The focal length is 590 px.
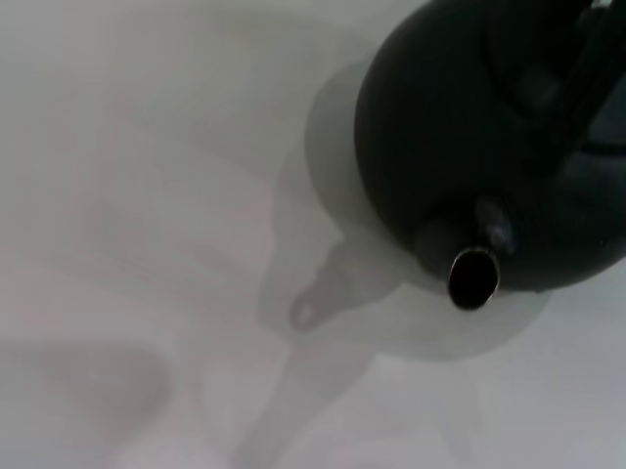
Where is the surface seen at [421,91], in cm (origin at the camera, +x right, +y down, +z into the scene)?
(4.7, -6.0, 24.4)

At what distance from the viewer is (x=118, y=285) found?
0.239 m

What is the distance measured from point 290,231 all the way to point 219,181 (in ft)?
0.129

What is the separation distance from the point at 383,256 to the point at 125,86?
14.5cm

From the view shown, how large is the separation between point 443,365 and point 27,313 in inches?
6.62

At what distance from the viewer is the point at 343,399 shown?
239 mm

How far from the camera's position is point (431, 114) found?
0.240 m

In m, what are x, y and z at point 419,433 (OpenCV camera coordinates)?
(0.045, 0.079, 0.240)

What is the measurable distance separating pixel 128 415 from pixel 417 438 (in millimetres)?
112

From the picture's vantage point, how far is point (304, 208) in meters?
0.275

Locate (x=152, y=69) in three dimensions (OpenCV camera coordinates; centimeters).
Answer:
(-7.5, -8.1, 29.0)

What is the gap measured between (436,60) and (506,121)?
40mm

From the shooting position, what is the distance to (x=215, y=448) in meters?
0.220

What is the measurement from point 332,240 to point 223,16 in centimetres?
13.9

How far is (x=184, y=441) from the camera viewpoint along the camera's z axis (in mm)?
218

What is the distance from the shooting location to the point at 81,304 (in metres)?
0.232

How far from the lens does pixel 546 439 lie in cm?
25.2

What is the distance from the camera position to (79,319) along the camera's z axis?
0.752 ft
